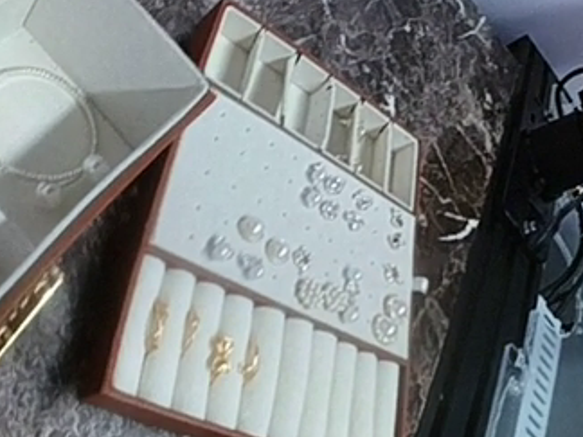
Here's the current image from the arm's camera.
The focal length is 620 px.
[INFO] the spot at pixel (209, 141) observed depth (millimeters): 273
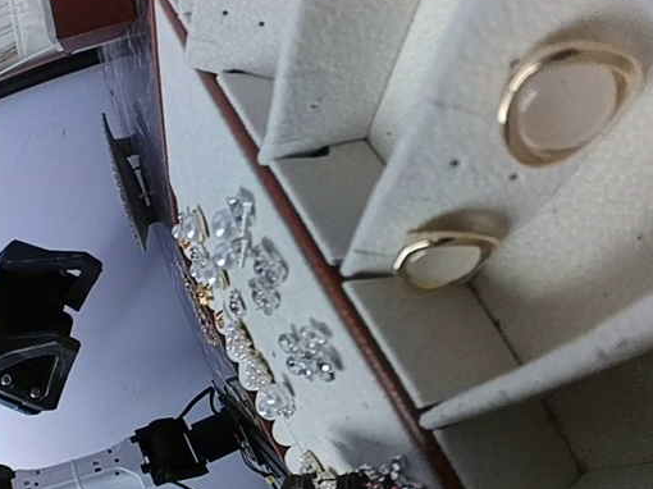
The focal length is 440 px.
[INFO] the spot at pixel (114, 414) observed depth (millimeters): 712
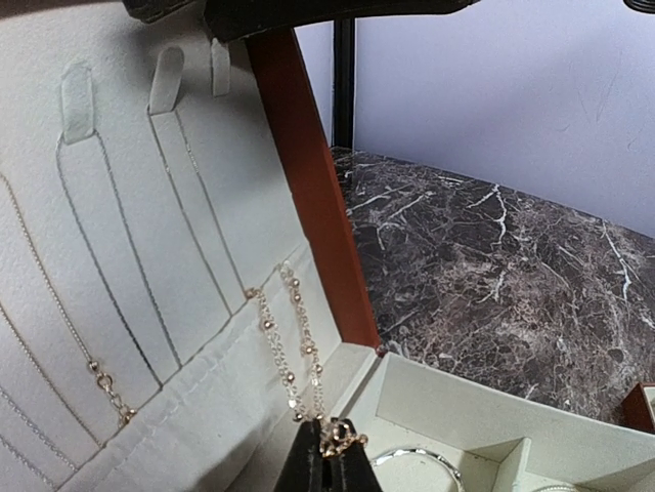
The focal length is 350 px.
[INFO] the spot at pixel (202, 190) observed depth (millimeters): 101
